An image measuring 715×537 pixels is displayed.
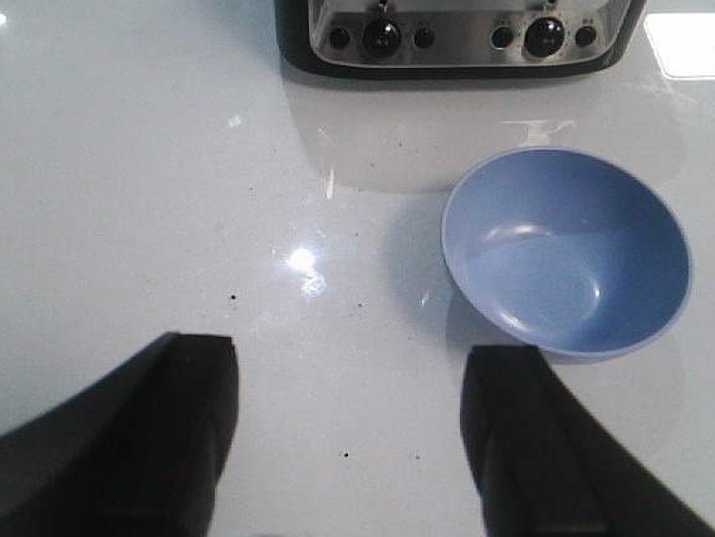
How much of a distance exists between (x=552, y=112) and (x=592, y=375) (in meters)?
0.21

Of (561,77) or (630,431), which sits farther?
(561,77)

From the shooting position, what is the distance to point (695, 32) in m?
0.51

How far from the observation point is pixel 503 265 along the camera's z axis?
38.8 cm

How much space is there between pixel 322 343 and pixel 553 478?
0.940 feet

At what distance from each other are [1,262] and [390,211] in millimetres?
248

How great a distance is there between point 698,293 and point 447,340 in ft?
0.53

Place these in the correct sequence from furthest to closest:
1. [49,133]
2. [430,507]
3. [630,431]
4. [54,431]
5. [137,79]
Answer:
[137,79] > [49,133] > [630,431] > [430,507] > [54,431]

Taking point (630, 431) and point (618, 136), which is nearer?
point (630, 431)

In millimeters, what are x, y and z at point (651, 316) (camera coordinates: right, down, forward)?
(154, 25, 327)

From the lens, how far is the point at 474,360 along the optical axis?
10.7cm

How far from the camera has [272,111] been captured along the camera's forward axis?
458 mm

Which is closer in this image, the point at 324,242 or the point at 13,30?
the point at 324,242

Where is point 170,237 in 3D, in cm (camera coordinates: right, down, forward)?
(-12.1, -2.0, 40.0)

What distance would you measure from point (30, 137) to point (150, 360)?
1.340 feet

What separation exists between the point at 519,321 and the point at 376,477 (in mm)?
124

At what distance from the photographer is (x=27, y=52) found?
486 mm

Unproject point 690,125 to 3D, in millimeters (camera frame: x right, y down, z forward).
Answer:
(246, -106, 454)

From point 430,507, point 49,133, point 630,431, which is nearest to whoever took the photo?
point 430,507

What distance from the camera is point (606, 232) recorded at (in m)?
0.38

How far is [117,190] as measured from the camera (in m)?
0.42

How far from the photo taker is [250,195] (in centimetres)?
41.8

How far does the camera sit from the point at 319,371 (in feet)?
1.16
